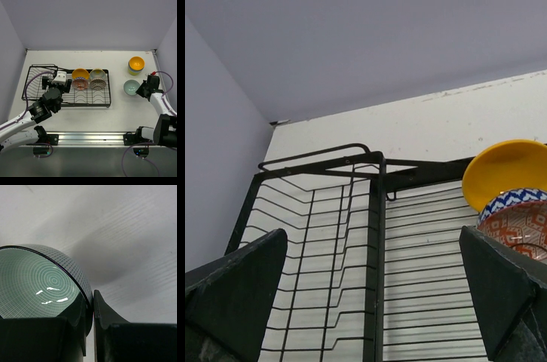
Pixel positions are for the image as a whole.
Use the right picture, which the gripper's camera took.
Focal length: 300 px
Which is the closer of the two, the orange-yellow bowl at (511, 170) or point (269, 218)?
=> the orange-yellow bowl at (511, 170)
Order point (442, 319) and point (220, 244) by distance to the camera: which is closest?
=> point (442, 319)
Compute the depth of point (416, 91) in camera coordinates. Roughly is fine. Write numbers in words.
=> six hundred fifty-five millimetres
Can you estimate how far point (375, 71) is from the orange-yellow bowl at (511, 170)? Roughly is fine. Write numbers in words.
=> three hundred eighty-six millimetres
Which one is closer up, point (375, 71) or point (195, 176)?
=> point (195, 176)
Please tell me the depth of point (346, 157) as seen from the camera. Roughly is fine. Write numbers in words.
=> four hundred fourteen millimetres
